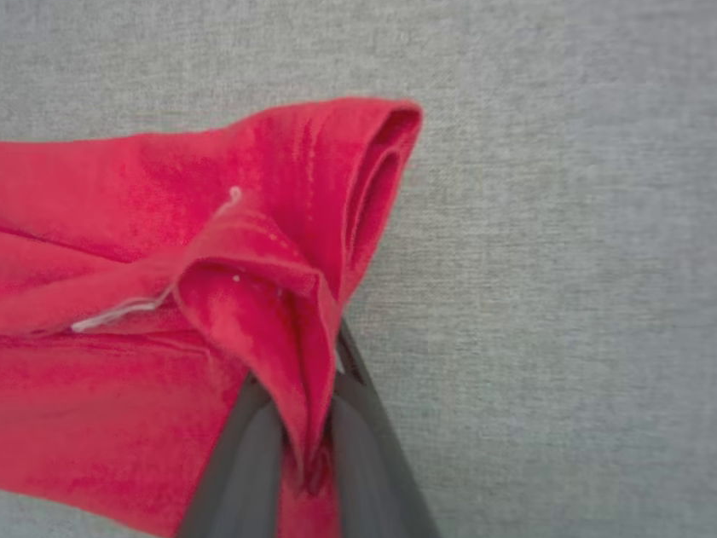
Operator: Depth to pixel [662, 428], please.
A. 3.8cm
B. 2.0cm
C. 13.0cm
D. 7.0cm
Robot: C. 13.0cm
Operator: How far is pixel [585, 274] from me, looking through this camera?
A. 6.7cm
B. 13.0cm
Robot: B. 13.0cm
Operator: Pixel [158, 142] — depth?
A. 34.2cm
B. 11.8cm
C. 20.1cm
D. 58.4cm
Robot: B. 11.8cm
